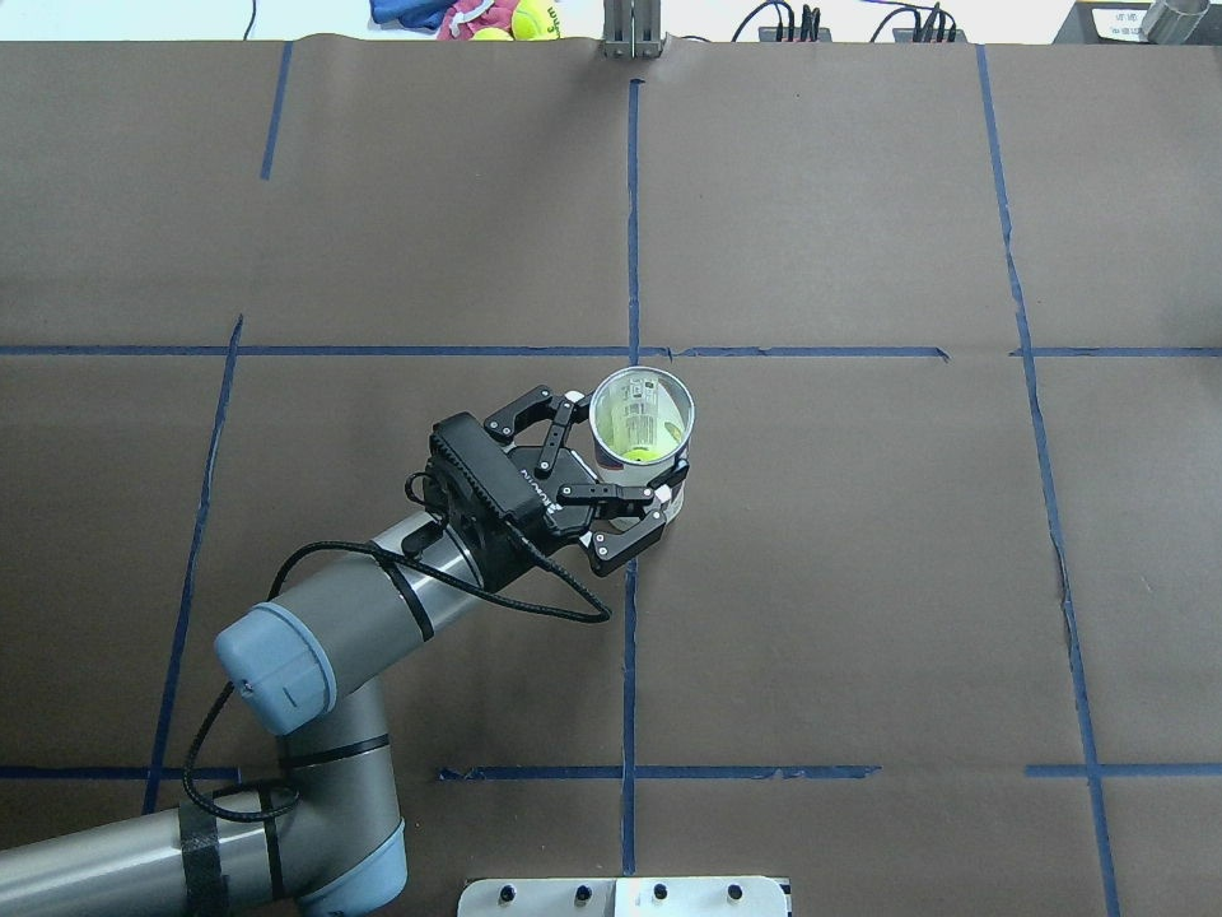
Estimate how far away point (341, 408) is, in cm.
86.9
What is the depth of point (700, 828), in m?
0.741
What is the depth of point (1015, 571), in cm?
82.1
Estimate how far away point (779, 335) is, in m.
0.902
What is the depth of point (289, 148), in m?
0.974
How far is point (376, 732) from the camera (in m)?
0.628
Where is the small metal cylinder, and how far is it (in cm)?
(1170, 21), 107.5 cm
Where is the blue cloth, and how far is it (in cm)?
(425, 17), 117.6 cm
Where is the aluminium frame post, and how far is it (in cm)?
(632, 28), 99.2 cm
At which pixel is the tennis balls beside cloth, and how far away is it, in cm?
(531, 19), 111.3 cm
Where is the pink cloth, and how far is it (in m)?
(462, 19), 1.158 m
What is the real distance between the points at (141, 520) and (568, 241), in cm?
49.5
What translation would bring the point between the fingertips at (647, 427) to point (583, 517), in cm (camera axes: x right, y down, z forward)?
-4.4, 6.5, -5.9
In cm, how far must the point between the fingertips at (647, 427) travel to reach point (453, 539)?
17.9
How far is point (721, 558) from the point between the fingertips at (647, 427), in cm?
19.6
